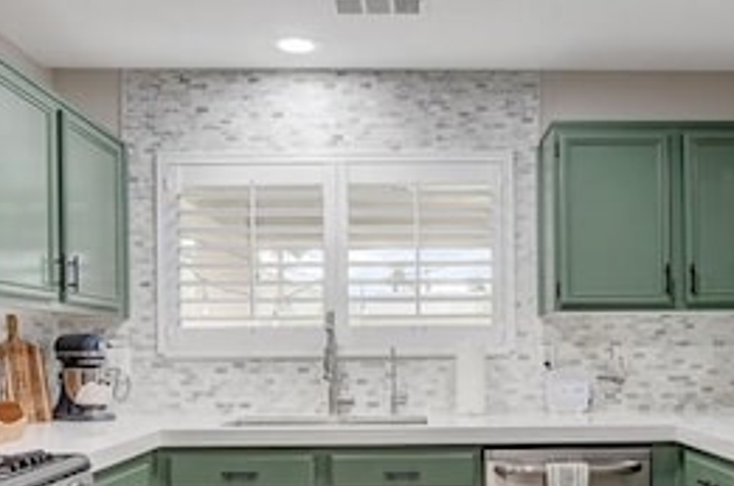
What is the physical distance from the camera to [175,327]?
394 centimetres

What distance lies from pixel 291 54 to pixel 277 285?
977 millimetres

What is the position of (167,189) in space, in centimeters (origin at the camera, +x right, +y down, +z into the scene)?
(-88, -22, 400)

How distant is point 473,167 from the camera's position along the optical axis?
12.9ft

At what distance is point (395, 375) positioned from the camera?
378cm

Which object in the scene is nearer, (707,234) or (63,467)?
(63,467)

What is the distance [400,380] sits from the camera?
386 centimetres

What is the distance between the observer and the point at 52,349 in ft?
12.4

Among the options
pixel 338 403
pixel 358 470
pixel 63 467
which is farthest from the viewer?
pixel 338 403

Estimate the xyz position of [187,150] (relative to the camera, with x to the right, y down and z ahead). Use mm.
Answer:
(-787, -391, 4016)

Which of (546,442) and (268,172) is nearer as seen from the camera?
(546,442)

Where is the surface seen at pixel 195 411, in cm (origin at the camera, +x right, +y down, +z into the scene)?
(-76, 77, 390)

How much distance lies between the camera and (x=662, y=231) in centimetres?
360

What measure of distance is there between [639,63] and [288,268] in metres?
1.78

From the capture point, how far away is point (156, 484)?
3091mm

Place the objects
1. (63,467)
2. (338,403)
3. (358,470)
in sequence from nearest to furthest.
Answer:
1. (63,467)
2. (358,470)
3. (338,403)

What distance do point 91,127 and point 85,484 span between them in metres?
1.72

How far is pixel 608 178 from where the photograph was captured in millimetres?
3638

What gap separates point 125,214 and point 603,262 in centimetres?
207

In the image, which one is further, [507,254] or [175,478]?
[507,254]

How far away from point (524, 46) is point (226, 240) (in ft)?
5.01

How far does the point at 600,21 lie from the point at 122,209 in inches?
83.6

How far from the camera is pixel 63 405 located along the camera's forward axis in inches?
138
